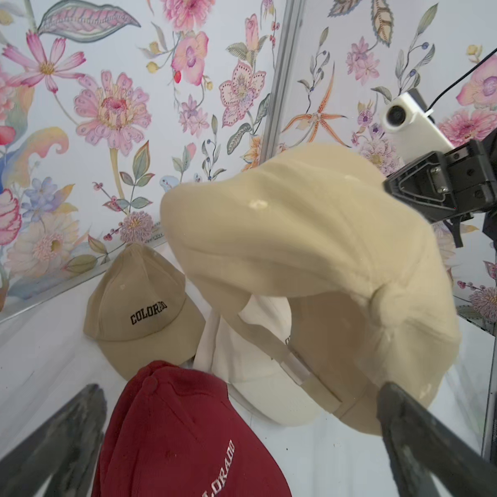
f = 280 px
To push the tan cap @ (143, 319) off the nearer of the photo's left and right edges, which side of it do I poke, left or right?
Answer: Right
Pulled directly away from the camera, would the tan cap @ (143, 319) lead the way ahead of the red cap @ (182, 446)?
Answer: Yes
